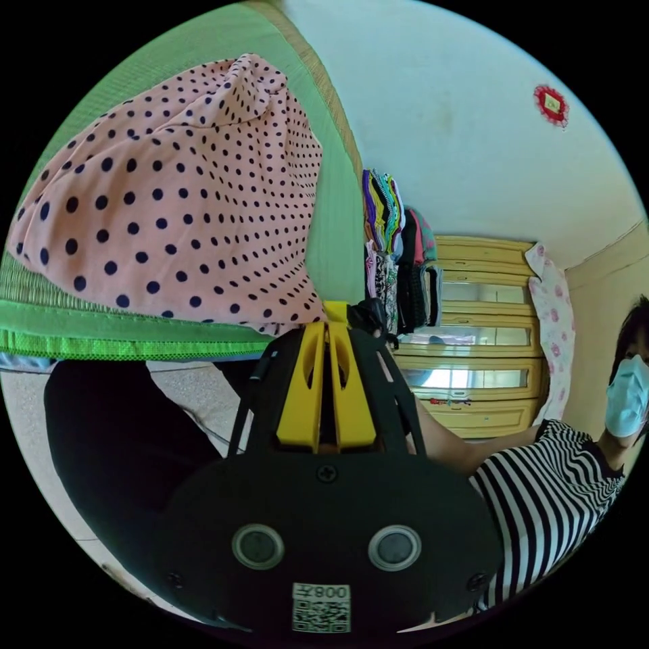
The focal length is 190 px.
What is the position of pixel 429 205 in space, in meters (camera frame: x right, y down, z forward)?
(0.906, -1.095, 1.314)

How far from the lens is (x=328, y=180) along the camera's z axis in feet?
1.509

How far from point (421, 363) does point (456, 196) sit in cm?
159.1

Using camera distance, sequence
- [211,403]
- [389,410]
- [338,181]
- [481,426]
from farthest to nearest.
[481,426]
[211,403]
[338,181]
[389,410]

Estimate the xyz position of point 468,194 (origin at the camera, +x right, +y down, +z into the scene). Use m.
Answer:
(1.148, -1.098, 1.030)

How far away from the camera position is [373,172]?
0.942 metres

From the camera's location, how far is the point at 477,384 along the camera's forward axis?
1.549 metres

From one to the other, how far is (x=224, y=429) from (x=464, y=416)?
7.041 ft

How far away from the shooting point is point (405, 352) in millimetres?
1870

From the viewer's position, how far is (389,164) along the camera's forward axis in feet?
3.176

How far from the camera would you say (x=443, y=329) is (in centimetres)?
171.9

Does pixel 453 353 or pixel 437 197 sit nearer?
pixel 437 197

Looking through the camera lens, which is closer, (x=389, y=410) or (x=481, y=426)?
(x=389, y=410)

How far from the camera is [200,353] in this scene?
0.150m

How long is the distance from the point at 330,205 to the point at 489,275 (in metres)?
1.938

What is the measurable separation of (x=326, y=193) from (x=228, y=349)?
0.492m

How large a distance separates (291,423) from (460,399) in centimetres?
216.7

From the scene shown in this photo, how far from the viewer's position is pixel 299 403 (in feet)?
0.243

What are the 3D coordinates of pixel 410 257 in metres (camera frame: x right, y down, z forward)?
(0.682, -0.594, 1.403)

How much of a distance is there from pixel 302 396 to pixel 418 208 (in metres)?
1.916

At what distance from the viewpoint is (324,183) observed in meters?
0.434

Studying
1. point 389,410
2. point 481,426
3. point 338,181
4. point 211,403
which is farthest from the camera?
point 481,426

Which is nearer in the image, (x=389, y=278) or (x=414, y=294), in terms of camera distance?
(x=389, y=278)
